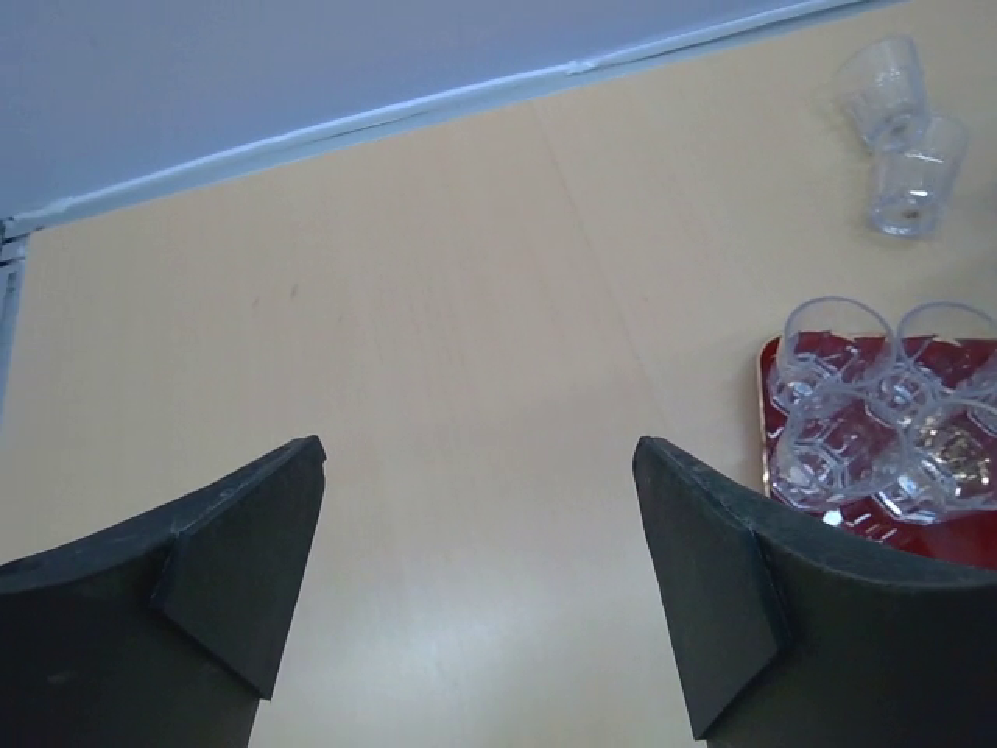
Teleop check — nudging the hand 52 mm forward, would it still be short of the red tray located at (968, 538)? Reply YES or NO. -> YES
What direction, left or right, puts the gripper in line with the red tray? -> right
